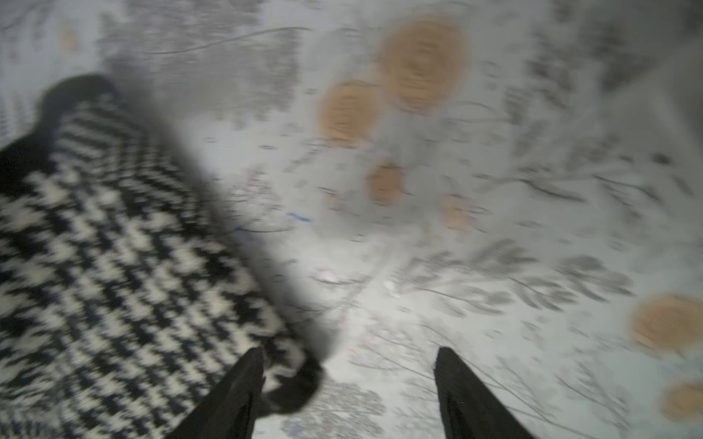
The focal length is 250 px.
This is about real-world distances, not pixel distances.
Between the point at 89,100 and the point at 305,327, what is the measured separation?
163 mm

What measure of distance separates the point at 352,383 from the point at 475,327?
0.080 m

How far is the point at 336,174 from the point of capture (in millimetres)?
135

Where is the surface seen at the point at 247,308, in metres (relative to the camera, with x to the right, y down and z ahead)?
(-0.055, 0.043, 0.131)

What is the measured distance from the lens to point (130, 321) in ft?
0.474

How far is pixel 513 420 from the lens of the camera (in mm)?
63

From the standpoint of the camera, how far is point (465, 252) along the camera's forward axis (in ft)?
0.424

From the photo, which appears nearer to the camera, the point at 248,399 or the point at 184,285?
the point at 248,399

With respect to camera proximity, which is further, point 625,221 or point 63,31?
point 63,31

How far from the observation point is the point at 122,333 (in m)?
0.147

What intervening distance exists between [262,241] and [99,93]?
0.360 ft

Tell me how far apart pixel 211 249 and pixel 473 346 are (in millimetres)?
149

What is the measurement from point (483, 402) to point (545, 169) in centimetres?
9.9

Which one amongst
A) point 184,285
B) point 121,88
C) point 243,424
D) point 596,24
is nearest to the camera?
point 243,424

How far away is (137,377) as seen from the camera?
0.499ft

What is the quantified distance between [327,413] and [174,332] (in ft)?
0.346

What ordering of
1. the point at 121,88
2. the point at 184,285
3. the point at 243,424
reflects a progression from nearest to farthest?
the point at 243,424 → the point at 184,285 → the point at 121,88

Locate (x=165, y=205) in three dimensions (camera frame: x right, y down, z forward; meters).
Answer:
(-0.098, -0.007, 0.131)

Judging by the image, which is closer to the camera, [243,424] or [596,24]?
[243,424]

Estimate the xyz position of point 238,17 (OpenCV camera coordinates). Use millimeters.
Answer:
(-60, -100, 131)

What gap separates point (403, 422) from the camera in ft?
0.504

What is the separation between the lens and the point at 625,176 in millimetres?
110

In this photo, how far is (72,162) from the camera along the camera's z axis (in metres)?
0.130
